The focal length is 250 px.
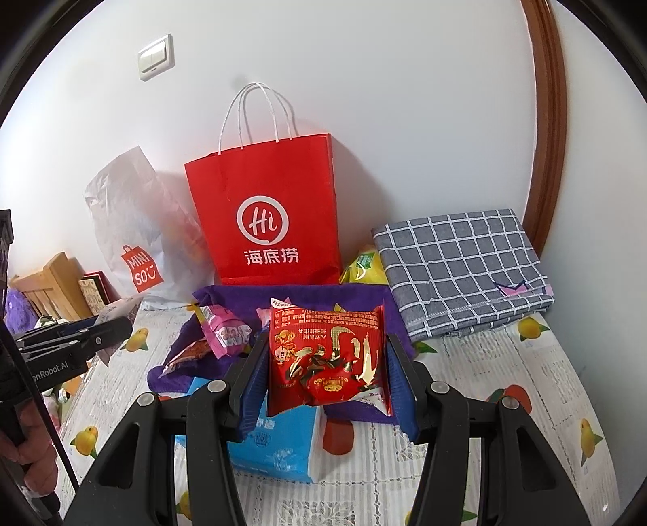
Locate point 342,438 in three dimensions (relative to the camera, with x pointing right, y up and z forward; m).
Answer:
(0.016, -0.182, 0.235)

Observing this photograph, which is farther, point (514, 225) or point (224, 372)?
point (514, 225)

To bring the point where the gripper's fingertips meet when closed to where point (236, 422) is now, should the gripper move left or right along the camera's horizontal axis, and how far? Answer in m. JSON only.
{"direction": "left", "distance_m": 0.029}

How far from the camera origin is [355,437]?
0.23 meters

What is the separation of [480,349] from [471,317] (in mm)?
52

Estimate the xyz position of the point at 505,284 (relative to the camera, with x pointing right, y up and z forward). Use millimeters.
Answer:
(317, -17, 366)

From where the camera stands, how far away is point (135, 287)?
1.312ft

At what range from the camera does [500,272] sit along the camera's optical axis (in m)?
0.39

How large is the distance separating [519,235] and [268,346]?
0.54 meters

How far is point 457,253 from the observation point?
16.28 inches

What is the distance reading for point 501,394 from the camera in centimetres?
24.0

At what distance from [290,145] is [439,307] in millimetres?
314

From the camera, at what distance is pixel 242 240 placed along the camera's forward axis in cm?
38.9

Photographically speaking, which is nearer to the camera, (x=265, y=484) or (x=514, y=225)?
(x=265, y=484)

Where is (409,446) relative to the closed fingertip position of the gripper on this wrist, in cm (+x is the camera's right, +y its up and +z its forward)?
(8.8, -15.2, 8.7)

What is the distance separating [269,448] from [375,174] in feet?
1.45

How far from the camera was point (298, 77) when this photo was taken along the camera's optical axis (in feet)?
1.05

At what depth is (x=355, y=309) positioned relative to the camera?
0.40 meters

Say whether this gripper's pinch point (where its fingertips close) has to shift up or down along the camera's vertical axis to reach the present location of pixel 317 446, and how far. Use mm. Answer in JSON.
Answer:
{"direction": "down", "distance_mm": 133}

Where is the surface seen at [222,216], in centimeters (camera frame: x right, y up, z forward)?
(-16.8, 9.2, 36.4)

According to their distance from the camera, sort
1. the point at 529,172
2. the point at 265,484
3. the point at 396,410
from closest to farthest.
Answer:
the point at 396,410 → the point at 265,484 → the point at 529,172

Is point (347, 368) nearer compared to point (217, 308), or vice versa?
point (347, 368)

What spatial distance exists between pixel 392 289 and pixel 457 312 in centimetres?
10.8

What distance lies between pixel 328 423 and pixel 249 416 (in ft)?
0.72

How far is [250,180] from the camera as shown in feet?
1.09

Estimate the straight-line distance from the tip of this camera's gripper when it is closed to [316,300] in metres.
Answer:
0.29

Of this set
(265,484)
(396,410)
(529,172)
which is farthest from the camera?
(529,172)
